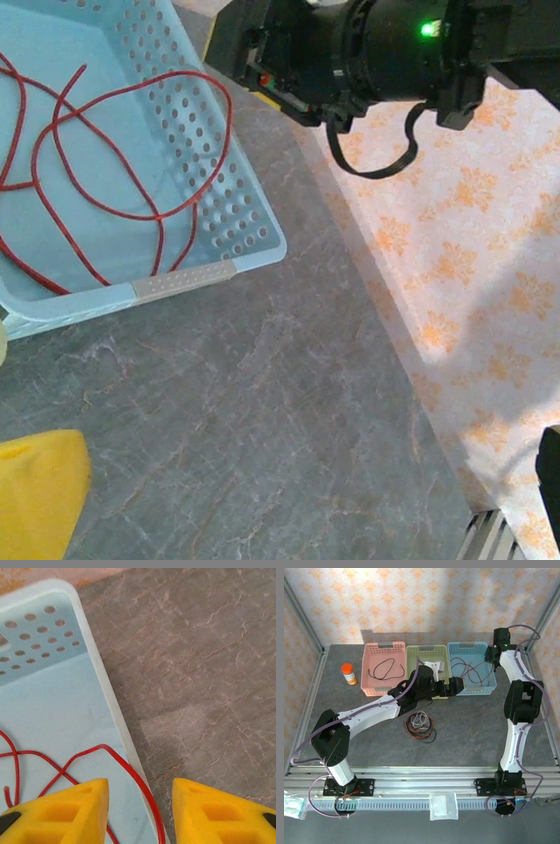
how far is the blue basket seen at [205, 152] in front of gripper along the direction its pointing
33 cm
left or right of the gripper, the blue basket seen at [205, 152]?
left
